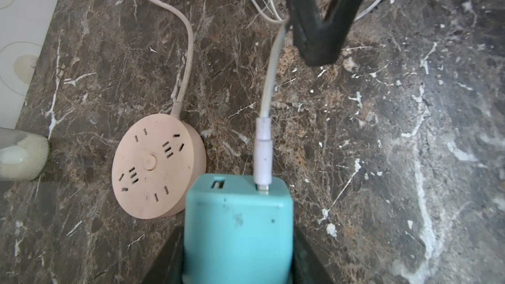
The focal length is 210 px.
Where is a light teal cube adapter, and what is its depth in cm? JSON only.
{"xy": [239, 220], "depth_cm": 7.4}
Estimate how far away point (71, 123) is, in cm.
31.6
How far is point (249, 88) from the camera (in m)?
0.240
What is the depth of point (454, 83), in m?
0.180
